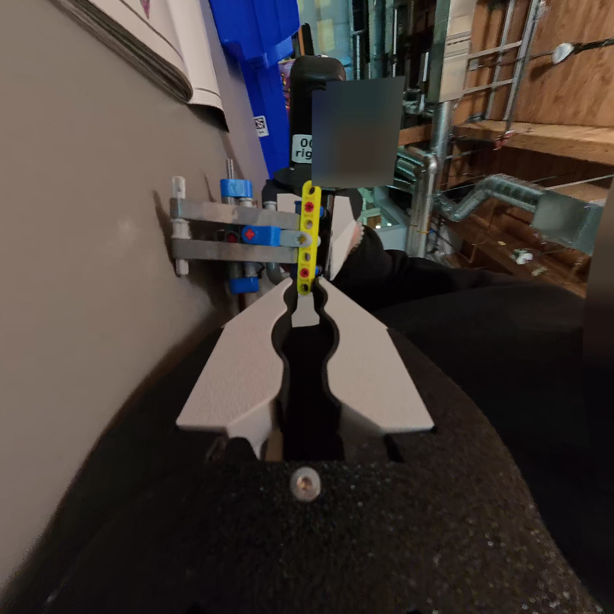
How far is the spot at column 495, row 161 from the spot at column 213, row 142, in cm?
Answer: approx. 435 centimetres
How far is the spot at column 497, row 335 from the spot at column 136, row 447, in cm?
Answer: approx. 34 centimetres
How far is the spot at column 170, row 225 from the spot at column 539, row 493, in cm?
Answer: approx. 30 centimetres
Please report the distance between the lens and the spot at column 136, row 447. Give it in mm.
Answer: approx. 60 millimetres
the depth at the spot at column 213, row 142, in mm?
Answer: approx. 211 millimetres
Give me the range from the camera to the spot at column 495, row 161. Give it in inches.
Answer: approx. 130 inches
